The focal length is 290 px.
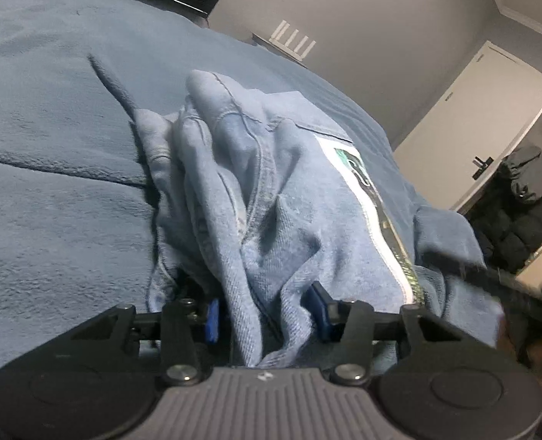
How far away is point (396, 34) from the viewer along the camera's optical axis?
1.756m

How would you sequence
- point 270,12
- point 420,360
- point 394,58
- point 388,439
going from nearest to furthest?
point 388,439
point 420,360
point 270,12
point 394,58

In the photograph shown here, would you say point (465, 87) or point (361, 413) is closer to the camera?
point (361, 413)

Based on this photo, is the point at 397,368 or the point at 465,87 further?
the point at 465,87

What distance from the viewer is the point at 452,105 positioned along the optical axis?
2155 millimetres

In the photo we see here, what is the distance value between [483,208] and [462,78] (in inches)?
58.26

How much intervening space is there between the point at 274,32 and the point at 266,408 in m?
1.980

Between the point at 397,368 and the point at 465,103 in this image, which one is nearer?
the point at 397,368

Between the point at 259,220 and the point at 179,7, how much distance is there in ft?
5.411

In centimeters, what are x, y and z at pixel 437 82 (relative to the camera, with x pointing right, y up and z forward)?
(159.6, 131.8, 217.6)

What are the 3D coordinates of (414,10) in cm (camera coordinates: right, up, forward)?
(113.9, 165.4, 160.0)

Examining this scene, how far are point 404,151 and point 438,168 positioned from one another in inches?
18.10

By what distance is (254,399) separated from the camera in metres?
0.057

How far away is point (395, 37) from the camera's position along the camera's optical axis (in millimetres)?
1771

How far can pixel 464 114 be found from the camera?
6.655 feet

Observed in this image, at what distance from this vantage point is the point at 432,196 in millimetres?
2197

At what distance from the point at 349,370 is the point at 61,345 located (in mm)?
82

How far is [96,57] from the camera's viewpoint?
25.9cm

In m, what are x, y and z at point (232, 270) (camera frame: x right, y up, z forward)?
(-0.017, -0.023, 0.128)

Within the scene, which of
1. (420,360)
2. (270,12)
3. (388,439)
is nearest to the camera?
(388,439)

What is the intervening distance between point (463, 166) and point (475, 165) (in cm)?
12.7

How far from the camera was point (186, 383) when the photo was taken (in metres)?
0.061

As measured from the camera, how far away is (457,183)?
2.010m
